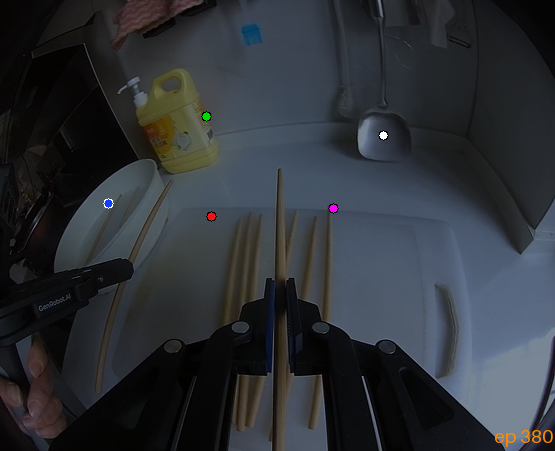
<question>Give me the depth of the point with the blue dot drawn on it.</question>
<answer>The depth of the point with the blue dot drawn on it is 0.385 m.</answer>
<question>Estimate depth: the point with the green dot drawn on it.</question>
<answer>Along the camera's viewing axis, the point with the green dot drawn on it is 0.359 m out.</answer>
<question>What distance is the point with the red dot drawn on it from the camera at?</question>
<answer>Relative to the camera, the point with the red dot drawn on it sits at a depth of 0.295 m.</answer>
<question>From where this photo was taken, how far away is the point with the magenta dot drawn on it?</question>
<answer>In camera coordinates, the point with the magenta dot drawn on it has a depth of 0.273 m.</answer>
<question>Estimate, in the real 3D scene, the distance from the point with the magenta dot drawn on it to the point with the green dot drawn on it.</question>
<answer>Measured in 3D, the distance from the point with the magenta dot drawn on it to the point with the green dot drawn on it is 0.307 m.</answer>
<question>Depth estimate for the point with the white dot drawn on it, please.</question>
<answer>Seen from the camera, the point with the white dot drawn on it lies at a depth of 0.286 m.</answer>
